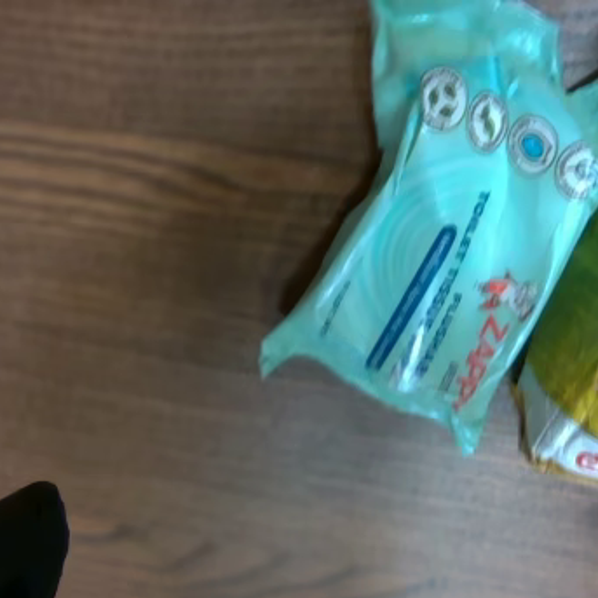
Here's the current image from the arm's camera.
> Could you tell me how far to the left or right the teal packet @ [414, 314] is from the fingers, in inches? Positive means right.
0.7
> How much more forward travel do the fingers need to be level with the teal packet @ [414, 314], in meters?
0.072
